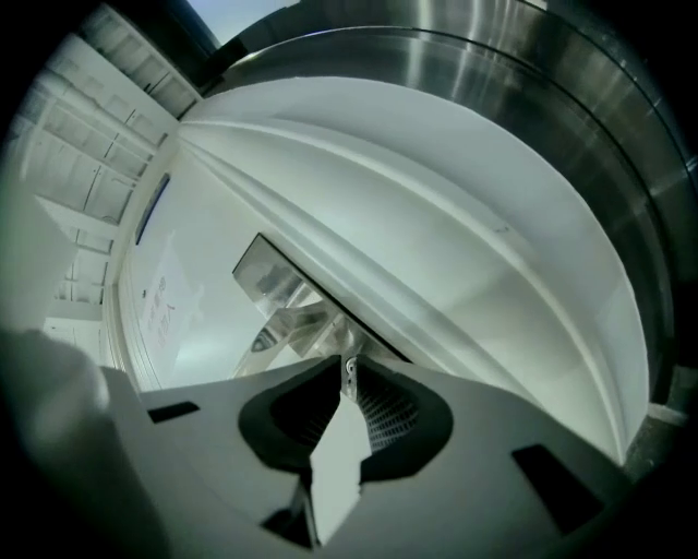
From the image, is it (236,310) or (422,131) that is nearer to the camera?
(422,131)

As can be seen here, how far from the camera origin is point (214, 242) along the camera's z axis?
8.68 inches

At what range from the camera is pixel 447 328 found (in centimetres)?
12.0

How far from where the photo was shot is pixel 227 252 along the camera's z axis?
21.1 cm

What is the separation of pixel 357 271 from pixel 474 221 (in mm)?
105

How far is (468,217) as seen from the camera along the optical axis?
0.356ft

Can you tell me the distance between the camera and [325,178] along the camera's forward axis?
14.4 cm

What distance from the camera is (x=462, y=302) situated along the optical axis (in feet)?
0.374

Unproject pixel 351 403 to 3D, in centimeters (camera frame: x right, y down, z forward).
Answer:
(0.2, 13.7, 15.5)

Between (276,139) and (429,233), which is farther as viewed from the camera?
(276,139)

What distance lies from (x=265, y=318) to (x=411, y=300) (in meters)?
0.166

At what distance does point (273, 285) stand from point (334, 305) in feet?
0.261

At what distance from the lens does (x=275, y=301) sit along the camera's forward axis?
0.182m

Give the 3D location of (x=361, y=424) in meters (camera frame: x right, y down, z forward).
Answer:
(0.013, 0.165, 0.150)

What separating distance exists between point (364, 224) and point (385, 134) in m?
0.130

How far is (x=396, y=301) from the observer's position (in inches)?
5.21

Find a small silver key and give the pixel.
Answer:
(349,370)

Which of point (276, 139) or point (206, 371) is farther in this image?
point (206, 371)
